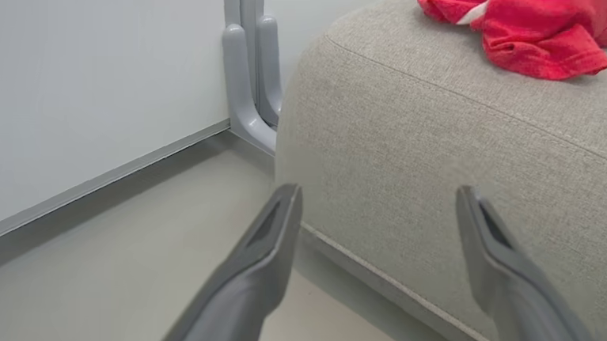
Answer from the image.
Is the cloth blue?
No, the cloth is mostly red with a bit of white.

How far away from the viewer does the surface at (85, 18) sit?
50 cm

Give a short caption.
Gripper facing a fabric seat

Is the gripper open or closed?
The gripper is open, with its two fingers spread apart.

